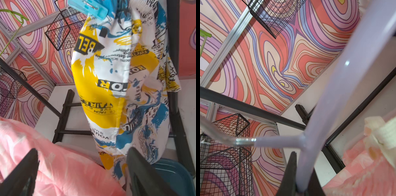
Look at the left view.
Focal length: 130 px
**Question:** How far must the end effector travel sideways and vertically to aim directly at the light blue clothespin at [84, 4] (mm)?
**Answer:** Right 1 millimetre / up 93 millimetres

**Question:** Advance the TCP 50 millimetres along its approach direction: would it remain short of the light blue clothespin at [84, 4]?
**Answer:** Yes

